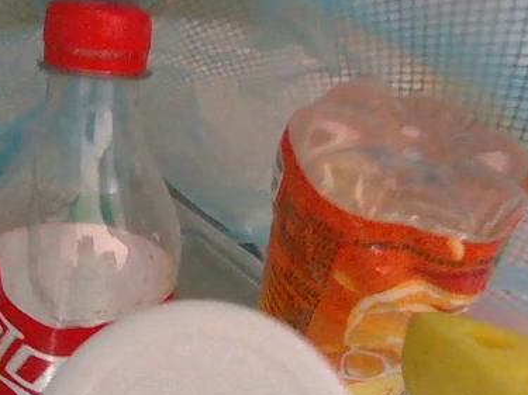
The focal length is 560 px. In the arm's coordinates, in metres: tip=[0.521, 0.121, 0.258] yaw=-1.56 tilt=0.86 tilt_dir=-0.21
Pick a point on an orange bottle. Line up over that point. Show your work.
Orange bottle: at (386, 231)
Spot straight below the gripper: (199, 342)
Error right in the image ≈ 0.049 m
Error up in the image ≈ 0.024 m
Image right, in the arm's axes = (cos(yaw), sin(yaw)) = (cos(-1.56), sin(-1.56)) = (0.011, -1.000)
Image up, in the arm's axes = (-sin(yaw), cos(yaw)) = (1.000, 0.011)
Move = error right × image right + error up × image up = 0.049 × (0.011, -1.000) + 0.024 × (1.000, 0.011) = (0.025, -0.049) m
New position = tip + move = (0.521, 0.121) + (0.025, -0.049) = (0.546, 0.072) m
Length of the move = √(0.025² + (-0.049)²) = 0.055 m
Lined up before the move (within 0.02 m)? 0.055 ≥ 0.02, so no
